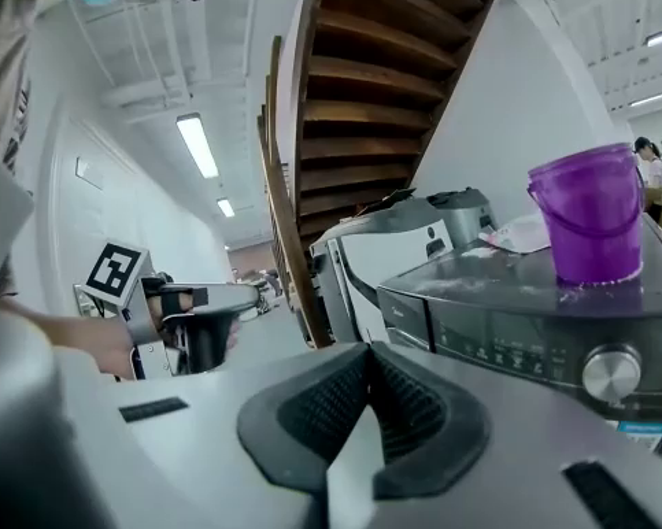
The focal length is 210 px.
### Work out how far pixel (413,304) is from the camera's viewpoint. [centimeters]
Around 38.0 centimeters.

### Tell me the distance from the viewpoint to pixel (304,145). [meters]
Looks like 1.309 meters.

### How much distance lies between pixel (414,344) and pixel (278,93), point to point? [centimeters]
It's about 177.1 centimeters.

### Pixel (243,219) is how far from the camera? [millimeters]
Its depth is about 4545 millimeters.

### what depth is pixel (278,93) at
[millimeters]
1263 millimeters from the camera.

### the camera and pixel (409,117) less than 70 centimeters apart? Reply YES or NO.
NO

